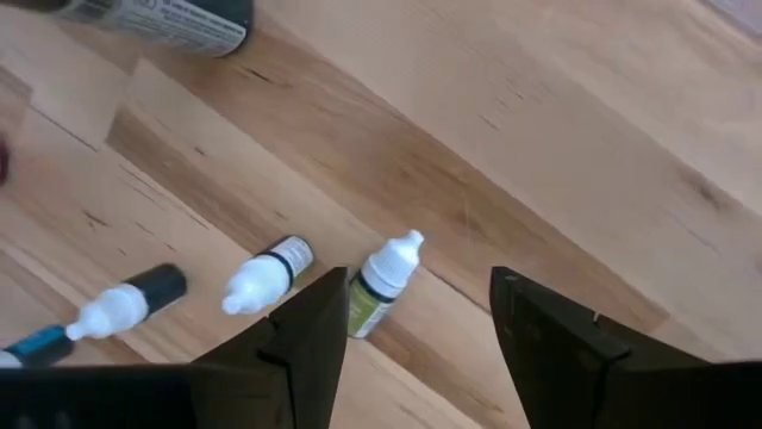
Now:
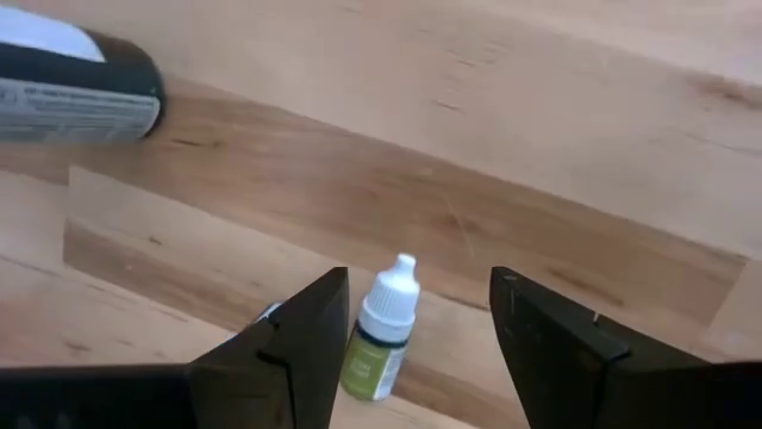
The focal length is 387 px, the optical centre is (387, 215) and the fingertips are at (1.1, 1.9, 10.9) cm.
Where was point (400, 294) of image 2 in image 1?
[402, 261]
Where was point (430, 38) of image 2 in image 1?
[494, 64]
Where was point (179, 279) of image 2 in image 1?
[211, 190]
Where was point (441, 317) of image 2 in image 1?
[425, 288]
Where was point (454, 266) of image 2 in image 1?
[450, 252]
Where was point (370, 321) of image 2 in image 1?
[372, 273]
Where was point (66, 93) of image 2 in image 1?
[187, 9]
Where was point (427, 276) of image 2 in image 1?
[426, 254]
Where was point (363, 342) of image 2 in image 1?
[361, 289]
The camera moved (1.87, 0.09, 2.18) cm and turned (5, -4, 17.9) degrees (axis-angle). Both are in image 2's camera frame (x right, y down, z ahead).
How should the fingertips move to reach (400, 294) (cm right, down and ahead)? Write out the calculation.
Same point in image 1: (402, 261)
Lens distortion: small
Without the rotation = (402, 261) rotated by (-5, 4, -17.9) degrees = (448, 284)
Disparity in x = 448 − 400 = 48 px
Pixels from centre = 448 − 387 = 61 px
Depth = (focal length × move right − pixels from centre × move ahead) / disparity = (387 × 1.87 − 61 × 2.18) / 48 = (723.69 − 132.98) / 48 = 590.71 / 48 = 12.3 cm
Right of the camera = (x − centre x) × depth / focal length = (400 − 387) × 12.3 / 387 = 0.4 cm
Down from the camera = (y − centre y) × depth / focal length = (294 − 215) × 12.3 / 387 = 2.5 cm
Offset = (right, down, depth) − fingertips = (0.4, 2.5, 12.3) − (1.1, 1.9, 10.9) = (-0.7, 0.6, 1.4) cm
Is that point where the fingertips would close? maybe
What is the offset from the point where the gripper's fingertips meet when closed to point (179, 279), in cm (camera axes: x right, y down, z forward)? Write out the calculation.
Same point in image 1: (211, 190)
Lens distortion: small
Without the rotation = (211, 190) rotated by (-5, 4, -17.9) degrees = (248, 273)
Disparity in x = 248 − 179 = 69 px
Pixels from centre = 248 − 387 = -139 px
Depth = (focal length × move right − pixels from centre × move ahead) / disparity = (387 × 1.87 − (-139) × 2.18) / 69 = (723.69 − (-303.02)) / 69 = 1026.71 / 69 = 14.9 cm
Right of the camera = (x − centre x) × depth / focal length = (179 − 387) × 14.9 / 387 = -8.0 cm
Down from the camera = (y − centre y) × depth / focal length = (279 − 215) × 14.9 / 387 = 2.5 cm
Offset = (right, down, depth) − fingertips = (-8.0, 2.5, 14.9) − (1.1, 1.9, 10.9) = (-9.1, 0.6, 4.0) cm
Is that point where the fingertips would close? no
